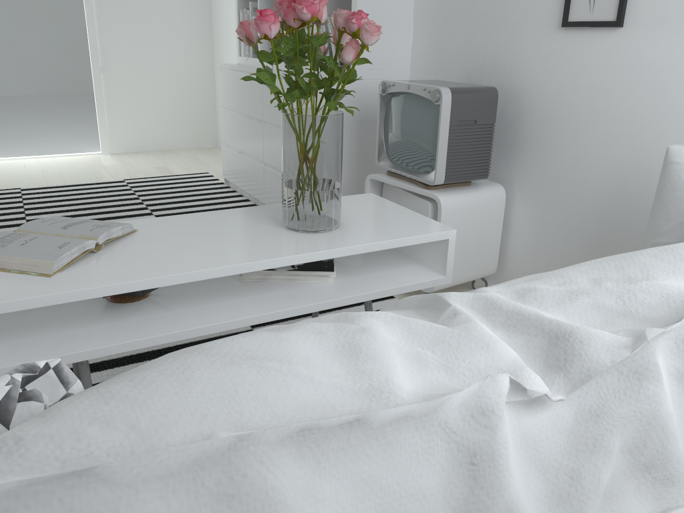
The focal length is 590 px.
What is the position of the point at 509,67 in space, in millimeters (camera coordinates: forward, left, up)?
(2280, -647, 726)

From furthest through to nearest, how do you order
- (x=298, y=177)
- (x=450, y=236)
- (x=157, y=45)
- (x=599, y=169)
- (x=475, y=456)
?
1. (x=157, y=45)
2. (x=599, y=169)
3. (x=450, y=236)
4. (x=298, y=177)
5. (x=475, y=456)

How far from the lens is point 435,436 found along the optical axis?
265 mm

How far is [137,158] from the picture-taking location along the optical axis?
5010 mm

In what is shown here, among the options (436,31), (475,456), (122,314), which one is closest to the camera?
(475,456)

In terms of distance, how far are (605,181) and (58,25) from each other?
32.5 feet

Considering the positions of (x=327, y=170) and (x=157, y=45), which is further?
(x=157, y=45)

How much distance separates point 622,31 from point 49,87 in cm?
993

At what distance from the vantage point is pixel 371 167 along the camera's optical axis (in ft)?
9.54

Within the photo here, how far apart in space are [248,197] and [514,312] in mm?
3659

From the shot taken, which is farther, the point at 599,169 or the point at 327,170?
the point at 599,169

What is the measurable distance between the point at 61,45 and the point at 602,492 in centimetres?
1101

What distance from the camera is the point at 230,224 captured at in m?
1.63

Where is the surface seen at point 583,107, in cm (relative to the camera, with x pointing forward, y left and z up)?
(201, -82, 51)

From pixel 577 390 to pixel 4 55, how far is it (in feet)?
36.0

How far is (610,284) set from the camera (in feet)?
1.24

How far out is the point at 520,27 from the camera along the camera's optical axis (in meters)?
2.20

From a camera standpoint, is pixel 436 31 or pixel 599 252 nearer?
pixel 599 252

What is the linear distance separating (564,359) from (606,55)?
74.5 inches

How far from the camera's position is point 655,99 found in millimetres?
1788

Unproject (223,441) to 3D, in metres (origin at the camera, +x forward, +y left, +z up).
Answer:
(0.19, 0.04, -0.06)

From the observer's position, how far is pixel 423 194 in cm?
222

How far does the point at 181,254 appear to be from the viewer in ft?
4.59
